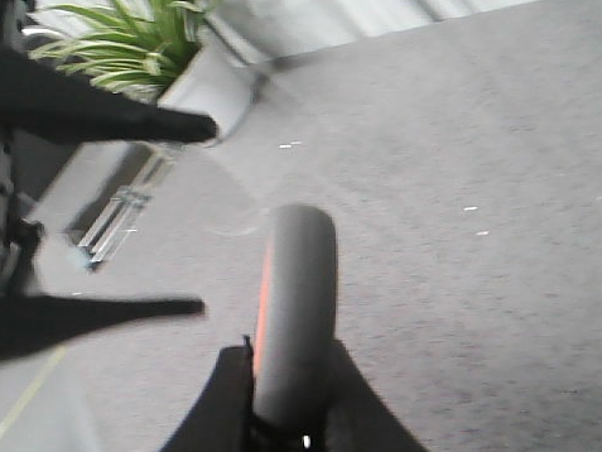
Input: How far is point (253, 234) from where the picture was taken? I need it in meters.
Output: About 0.769 m.
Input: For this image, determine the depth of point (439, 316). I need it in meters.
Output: About 0.454 m.
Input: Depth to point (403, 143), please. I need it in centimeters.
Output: 63.8 cm, roughly.
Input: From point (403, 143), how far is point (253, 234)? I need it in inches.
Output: I'd say 9.1 in.
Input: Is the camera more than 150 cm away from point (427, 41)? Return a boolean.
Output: false
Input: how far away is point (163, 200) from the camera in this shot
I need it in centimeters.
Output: It's roughly 114.6 cm from the lens.
